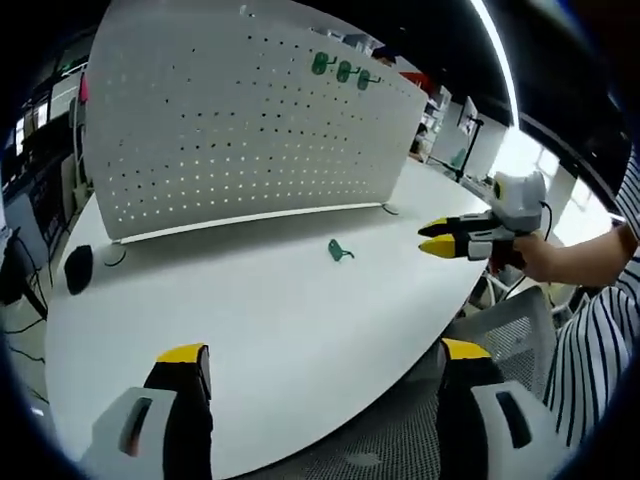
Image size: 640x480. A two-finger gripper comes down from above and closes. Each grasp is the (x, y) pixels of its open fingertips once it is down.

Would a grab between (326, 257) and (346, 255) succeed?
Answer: Yes

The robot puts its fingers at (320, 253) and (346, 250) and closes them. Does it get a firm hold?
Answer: Yes

